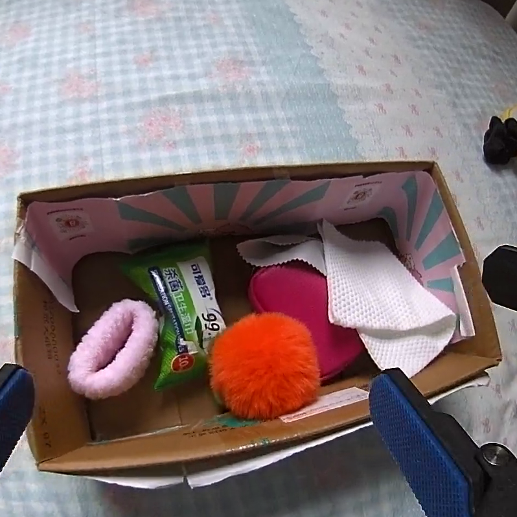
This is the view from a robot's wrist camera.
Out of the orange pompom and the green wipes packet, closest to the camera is the orange pompom.
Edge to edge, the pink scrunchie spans 0.047 m.
